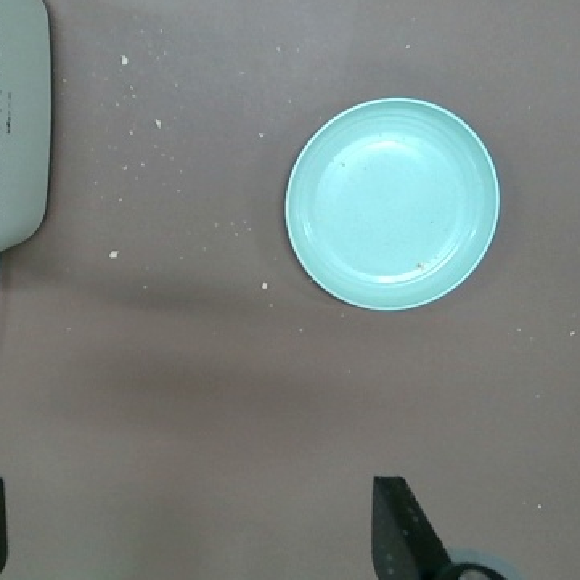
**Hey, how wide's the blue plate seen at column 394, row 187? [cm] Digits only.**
19.7

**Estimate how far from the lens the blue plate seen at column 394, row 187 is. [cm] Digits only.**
58.9

